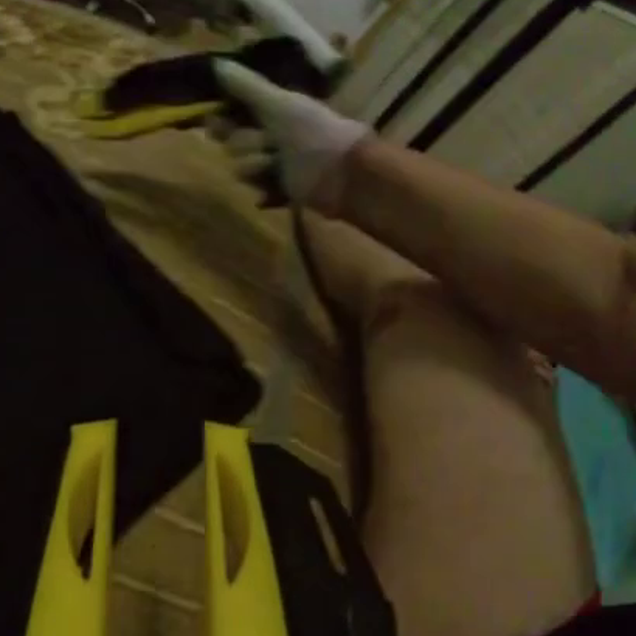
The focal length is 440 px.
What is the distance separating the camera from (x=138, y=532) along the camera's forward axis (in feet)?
0.898

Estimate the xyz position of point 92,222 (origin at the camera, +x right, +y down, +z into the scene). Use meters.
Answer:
(-0.209, -0.104, 0.395)

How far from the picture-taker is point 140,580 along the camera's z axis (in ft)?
0.830

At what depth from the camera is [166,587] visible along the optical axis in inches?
10.37

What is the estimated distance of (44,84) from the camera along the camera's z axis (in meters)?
0.540

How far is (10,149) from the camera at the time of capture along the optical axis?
1.269 feet

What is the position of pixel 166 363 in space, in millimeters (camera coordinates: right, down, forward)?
(-131, 37, 370)

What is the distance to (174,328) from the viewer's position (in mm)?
391

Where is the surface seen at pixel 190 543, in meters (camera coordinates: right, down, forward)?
(-0.093, 0.172, 0.296)

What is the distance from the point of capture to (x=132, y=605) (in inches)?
9.37

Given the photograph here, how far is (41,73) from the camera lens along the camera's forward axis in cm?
55.5

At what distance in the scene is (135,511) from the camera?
0.279 meters
